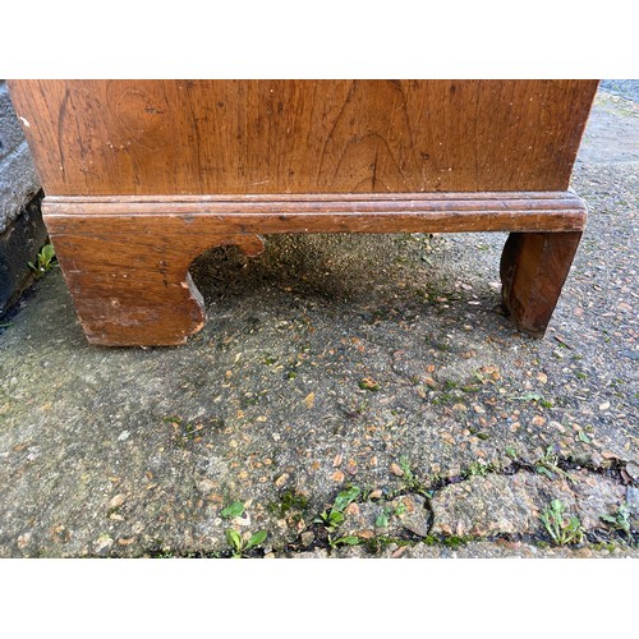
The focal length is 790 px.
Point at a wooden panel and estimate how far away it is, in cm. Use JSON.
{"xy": [300, 132], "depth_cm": 69.2}
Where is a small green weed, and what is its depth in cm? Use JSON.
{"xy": [338, 509], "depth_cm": 65.6}
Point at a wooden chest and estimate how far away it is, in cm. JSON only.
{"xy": [295, 178], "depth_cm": 72.1}
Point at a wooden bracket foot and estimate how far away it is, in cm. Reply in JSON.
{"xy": [536, 276], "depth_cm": 78.8}
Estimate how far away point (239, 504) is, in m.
0.661
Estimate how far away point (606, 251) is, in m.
1.011
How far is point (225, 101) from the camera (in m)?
0.671
